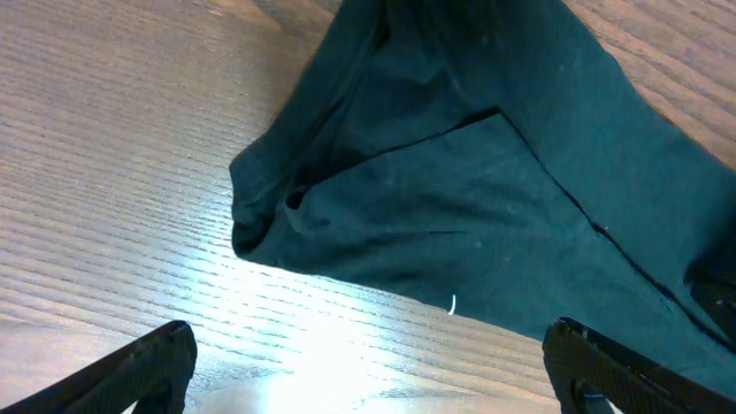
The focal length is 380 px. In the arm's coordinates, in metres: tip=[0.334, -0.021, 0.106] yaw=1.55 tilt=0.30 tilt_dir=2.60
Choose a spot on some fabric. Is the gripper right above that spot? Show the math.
Fabric: at (466, 168)
Spot straight below the gripper: (338, 228)
Offset right in the picture ≈ 0.072 m
Offset up in the picture ≈ 0.033 m
Picture right, in the arm's axes = (cos(yaw), sin(yaw)) = (cos(1.55), sin(1.55)) = (0.021, 1.000)
Picture up, in the arm's axes = (-sin(yaw), cos(yaw)) = (-1.000, 0.021)
Move = offset right · picture right + offset up · picture up = 0.072 · (0.021, 1.000) + 0.033 · (-1.000, 0.021) = (-0.031, 0.073) m
Goal = tip + move = (0.334, -0.021) + (-0.031, 0.073) = (0.303, 0.052) m
Length of the move = √((-0.031)² + 0.073²) = 0.079 m
Lined up (within 0.02 m)? 0.079 ≥ 0.02, so no
